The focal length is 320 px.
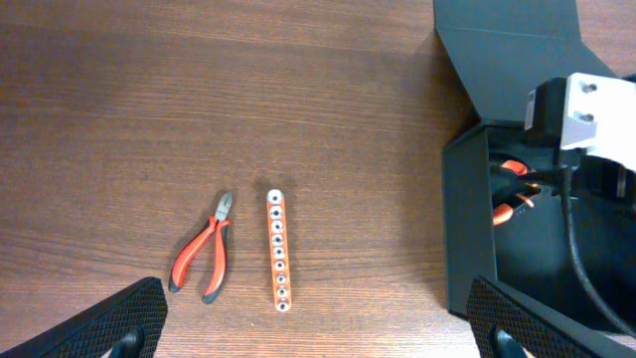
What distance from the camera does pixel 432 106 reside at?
1.278ft

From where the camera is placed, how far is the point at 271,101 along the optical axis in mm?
374

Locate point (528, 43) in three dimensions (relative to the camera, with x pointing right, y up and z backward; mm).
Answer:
(268, 175, -409)

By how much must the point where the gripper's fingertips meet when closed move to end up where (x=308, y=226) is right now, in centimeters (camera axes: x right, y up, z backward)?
(-1.0, -1.6, -25.1)

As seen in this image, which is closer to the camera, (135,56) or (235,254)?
(235,254)

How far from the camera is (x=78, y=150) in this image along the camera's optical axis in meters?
0.343

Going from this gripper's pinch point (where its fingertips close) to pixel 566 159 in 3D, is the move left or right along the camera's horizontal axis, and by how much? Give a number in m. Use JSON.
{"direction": "right", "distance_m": 0.170}

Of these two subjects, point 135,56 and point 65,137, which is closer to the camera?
point 65,137

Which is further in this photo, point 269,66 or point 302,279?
point 269,66

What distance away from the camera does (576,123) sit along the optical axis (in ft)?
0.670

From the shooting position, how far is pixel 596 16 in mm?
442

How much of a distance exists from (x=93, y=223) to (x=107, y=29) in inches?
8.97

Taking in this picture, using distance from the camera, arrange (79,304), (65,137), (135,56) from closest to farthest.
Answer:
1. (79,304)
2. (65,137)
3. (135,56)

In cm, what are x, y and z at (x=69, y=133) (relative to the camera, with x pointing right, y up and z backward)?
(-27.1, 5.0, -34.6)

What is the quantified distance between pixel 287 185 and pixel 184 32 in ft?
0.737

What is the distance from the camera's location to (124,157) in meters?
0.346

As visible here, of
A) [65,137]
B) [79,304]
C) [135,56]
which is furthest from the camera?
[135,56]

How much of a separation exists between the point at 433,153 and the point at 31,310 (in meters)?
0.444

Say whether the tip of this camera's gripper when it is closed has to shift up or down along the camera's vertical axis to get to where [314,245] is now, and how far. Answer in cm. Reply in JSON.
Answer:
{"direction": "down", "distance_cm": 3.6}

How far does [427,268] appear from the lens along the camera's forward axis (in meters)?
0.347

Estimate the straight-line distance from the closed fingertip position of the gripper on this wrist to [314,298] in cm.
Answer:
25.1

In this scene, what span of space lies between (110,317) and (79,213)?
327mm

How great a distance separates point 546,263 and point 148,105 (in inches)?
18.88

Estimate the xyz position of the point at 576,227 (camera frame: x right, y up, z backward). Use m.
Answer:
(0.299, -0.055, -0.370)

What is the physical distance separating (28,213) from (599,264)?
0.618 metres

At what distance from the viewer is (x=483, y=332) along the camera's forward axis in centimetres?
8.8

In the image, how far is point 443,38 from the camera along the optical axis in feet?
1.297
